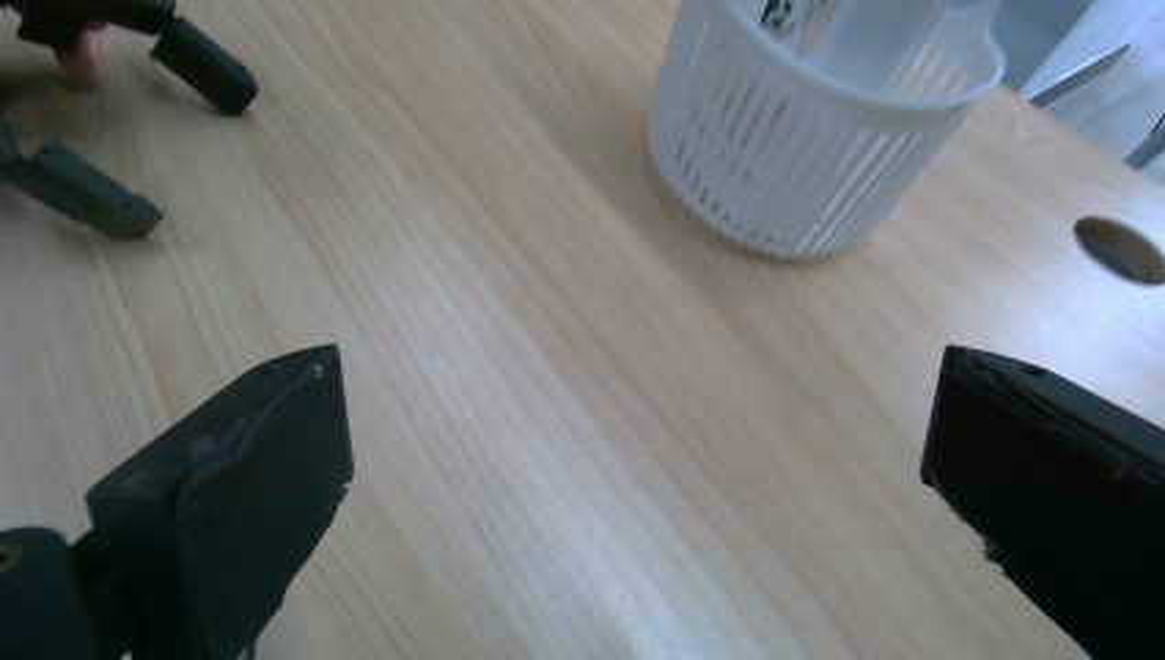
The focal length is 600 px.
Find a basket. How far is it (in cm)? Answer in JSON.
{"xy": [809, 141], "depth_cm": 21.4}
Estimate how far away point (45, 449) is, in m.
0.185
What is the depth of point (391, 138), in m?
0.286
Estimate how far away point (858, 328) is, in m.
0.260
